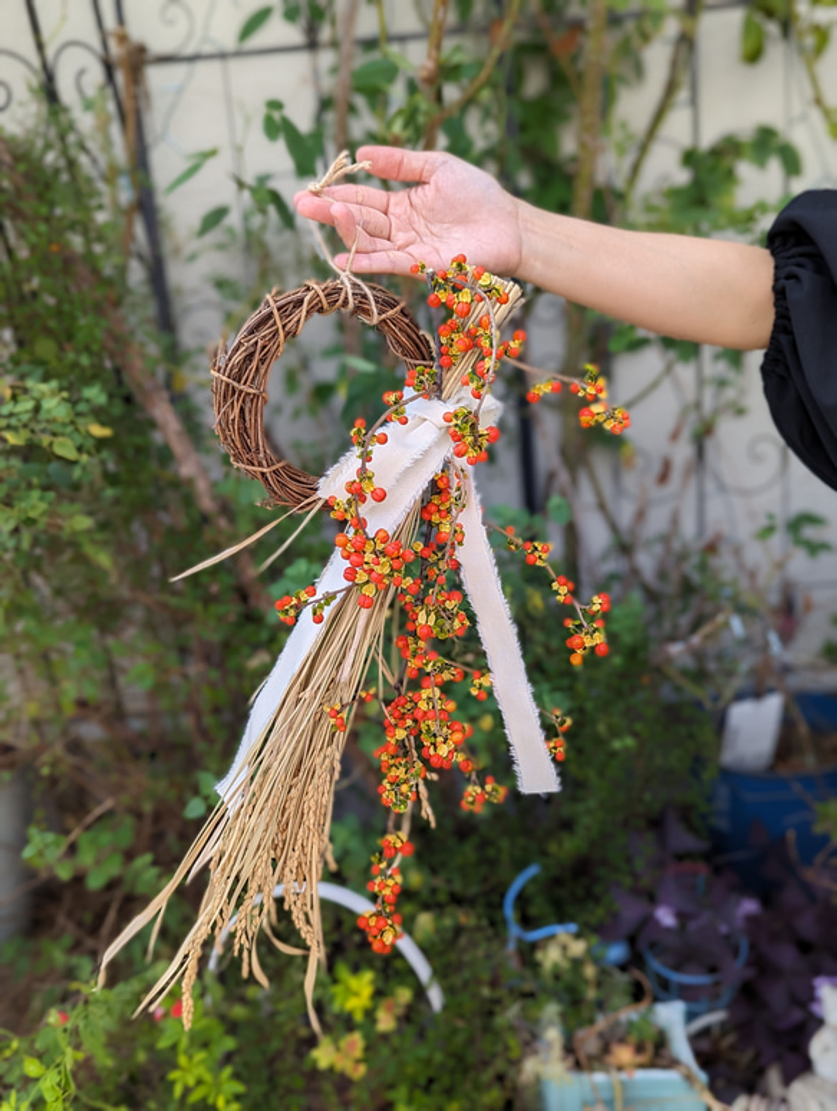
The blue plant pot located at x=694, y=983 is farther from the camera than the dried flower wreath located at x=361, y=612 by 567 mm.
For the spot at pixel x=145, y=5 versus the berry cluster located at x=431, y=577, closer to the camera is the berry cluster located at x=431, y=577.
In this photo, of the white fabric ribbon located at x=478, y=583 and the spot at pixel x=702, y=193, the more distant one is the spot at pixel x=702, y=193.
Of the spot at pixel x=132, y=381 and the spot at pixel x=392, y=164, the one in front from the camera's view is the spot at pixel x=392, y=164.
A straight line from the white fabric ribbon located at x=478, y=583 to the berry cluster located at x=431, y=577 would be 41 mm long.
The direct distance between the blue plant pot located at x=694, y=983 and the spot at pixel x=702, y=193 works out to 1120 mm.
